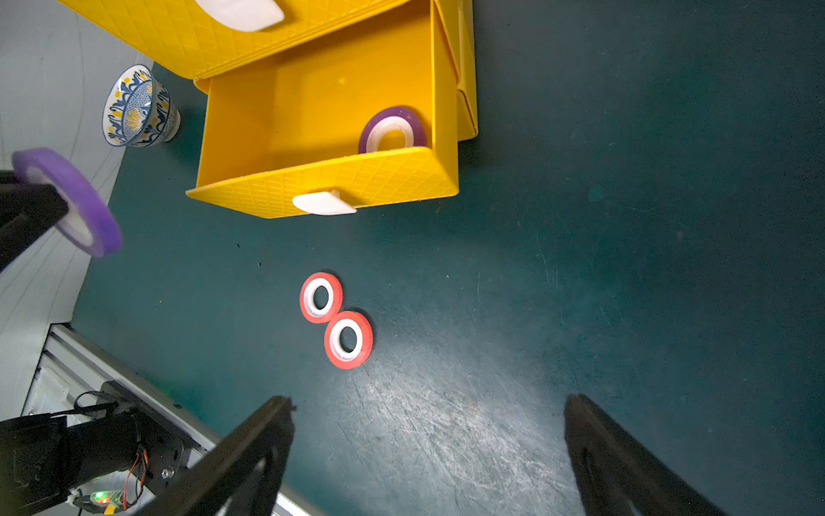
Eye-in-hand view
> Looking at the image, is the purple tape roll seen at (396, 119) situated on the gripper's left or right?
I'd say left.
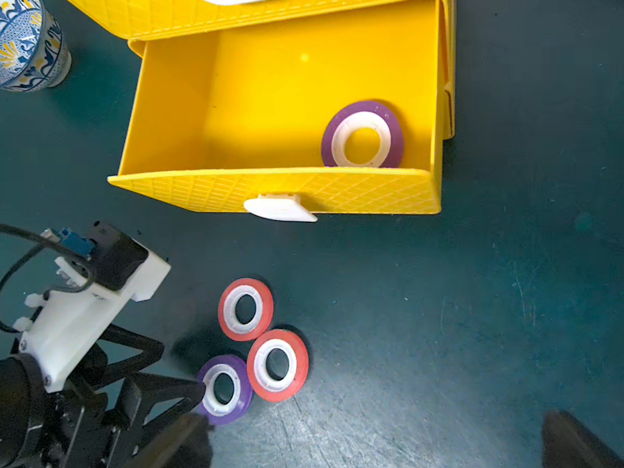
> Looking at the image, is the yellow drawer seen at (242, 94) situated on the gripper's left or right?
I'd say left.
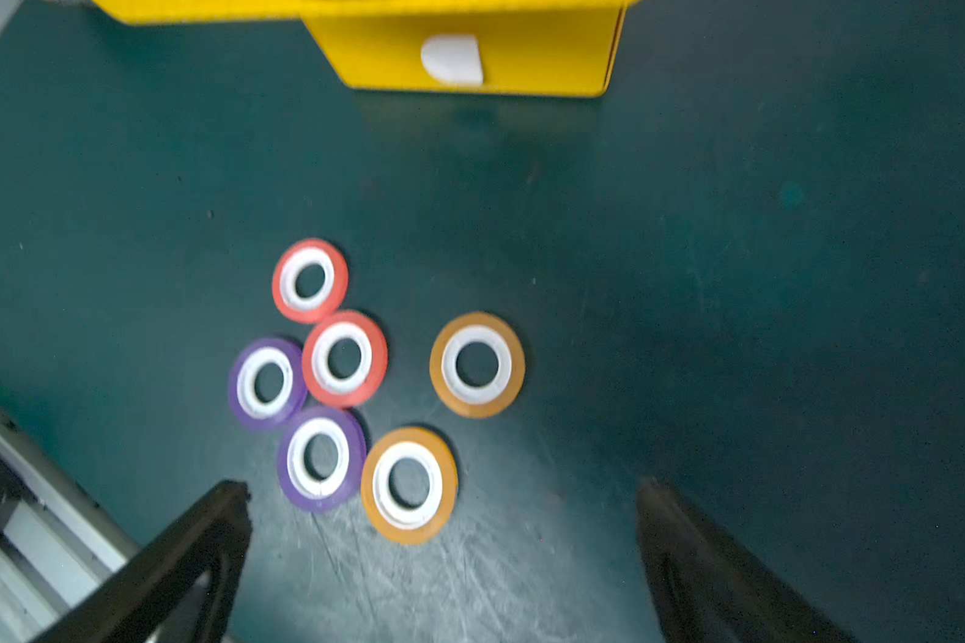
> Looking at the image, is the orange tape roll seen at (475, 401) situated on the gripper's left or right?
I'd say right.
